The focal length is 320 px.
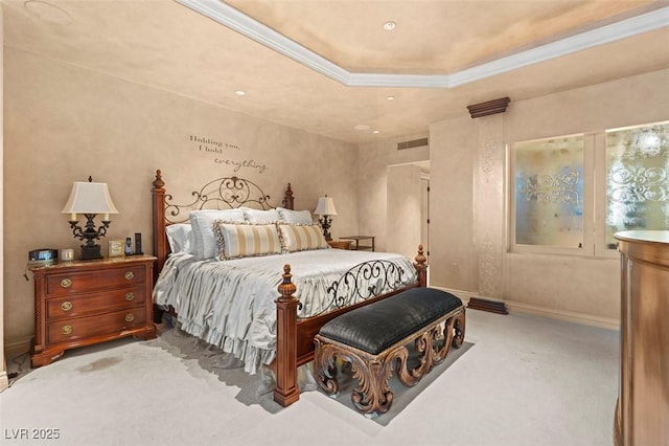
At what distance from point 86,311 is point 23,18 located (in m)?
2.25

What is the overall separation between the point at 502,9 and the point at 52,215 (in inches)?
165

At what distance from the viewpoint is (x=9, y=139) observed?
8.80 feet

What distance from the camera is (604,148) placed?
135 inches

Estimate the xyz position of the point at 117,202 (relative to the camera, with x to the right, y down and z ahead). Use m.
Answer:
(-2.21, -0.21, 3.26)

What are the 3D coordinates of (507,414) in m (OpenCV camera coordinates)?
(1.03, 1.13, 1.90)

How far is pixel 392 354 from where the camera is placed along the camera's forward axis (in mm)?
1959

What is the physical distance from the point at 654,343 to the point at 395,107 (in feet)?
11.7

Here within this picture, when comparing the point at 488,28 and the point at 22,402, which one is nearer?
the point at 22,402

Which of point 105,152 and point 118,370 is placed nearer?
point 118,370

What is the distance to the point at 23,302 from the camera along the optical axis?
109 inches

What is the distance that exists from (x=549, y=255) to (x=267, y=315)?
344cm

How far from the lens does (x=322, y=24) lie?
2.70 metres

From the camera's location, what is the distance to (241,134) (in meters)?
4.31

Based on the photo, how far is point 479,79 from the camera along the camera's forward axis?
10.9ft

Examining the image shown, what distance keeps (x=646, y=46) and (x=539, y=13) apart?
38.6 inches

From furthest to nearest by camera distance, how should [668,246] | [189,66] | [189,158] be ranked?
1. [189,158]
2. [189,66]
3. [668,246]

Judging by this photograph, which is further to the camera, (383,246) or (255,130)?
(383,246)

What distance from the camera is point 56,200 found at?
2902 mm

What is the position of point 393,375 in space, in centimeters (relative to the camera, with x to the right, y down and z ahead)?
(44, 114, 239)

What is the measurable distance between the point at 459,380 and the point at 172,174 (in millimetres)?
3496

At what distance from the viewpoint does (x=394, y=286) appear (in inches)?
120

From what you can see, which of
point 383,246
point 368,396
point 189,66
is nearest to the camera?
point 368,396
